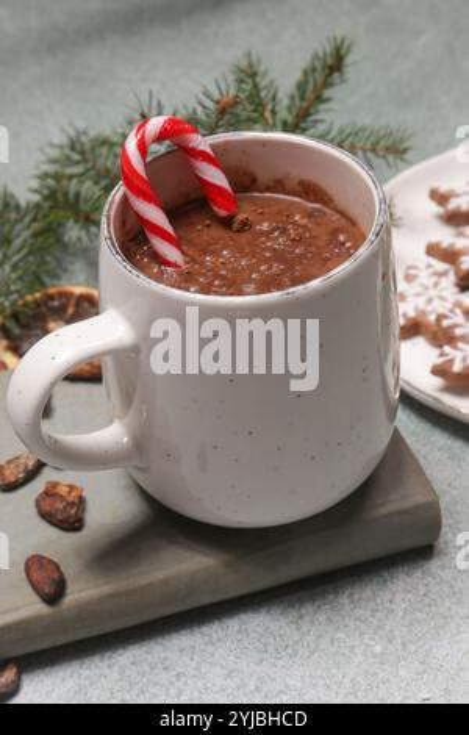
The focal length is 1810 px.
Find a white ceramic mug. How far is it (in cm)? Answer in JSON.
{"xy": [236, 415], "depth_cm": 55.3}
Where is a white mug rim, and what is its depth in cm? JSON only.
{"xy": [274, 294], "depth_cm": 53.5}
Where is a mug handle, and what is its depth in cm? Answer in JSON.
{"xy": [44, 382], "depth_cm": 54.7}
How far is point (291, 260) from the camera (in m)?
0.57
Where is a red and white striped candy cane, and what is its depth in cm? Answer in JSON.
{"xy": [146, 191], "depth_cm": 57.2}
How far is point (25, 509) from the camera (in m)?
0.61
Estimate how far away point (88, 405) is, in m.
0.65
